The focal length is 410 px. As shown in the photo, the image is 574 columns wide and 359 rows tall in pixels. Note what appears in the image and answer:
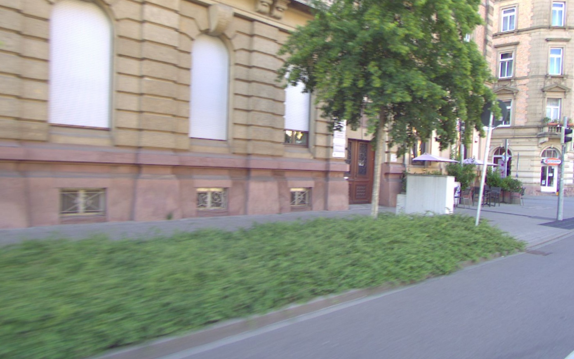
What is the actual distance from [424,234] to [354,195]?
8.81 metres

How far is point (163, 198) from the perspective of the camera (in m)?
10.0

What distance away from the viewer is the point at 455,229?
802cm

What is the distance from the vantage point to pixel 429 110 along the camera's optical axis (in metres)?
8.77

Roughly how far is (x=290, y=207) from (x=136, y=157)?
517 centimetres

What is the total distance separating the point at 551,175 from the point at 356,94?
35.8 metres

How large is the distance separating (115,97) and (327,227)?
5829 mm

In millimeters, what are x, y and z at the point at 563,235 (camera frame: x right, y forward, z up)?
(7264, 11077, -1417)

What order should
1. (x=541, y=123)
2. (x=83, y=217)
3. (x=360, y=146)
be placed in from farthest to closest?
(x=541, y=123), (x=360, y=146), (x=83, y=217)

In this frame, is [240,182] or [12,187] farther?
[240,182]

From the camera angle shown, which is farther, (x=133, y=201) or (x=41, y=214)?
(x=133, y=201)

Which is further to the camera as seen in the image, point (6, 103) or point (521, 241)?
point (521, 241)

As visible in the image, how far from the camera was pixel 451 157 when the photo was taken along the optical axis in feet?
65.3

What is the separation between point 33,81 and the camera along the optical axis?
8234 millimetres

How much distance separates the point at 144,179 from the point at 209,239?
3766 millimetres

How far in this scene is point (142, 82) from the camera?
31.7 ft

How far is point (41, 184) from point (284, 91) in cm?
727

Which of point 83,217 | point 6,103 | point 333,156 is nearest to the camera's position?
point 6,103

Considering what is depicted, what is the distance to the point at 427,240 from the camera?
731 centimetres

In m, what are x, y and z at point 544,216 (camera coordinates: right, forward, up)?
(9.22, 15.04, -1.29)

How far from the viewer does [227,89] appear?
11.8 m

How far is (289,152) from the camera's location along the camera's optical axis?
13.3 meters

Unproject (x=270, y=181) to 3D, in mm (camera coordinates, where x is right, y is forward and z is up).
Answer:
(-509, 12302, -65)
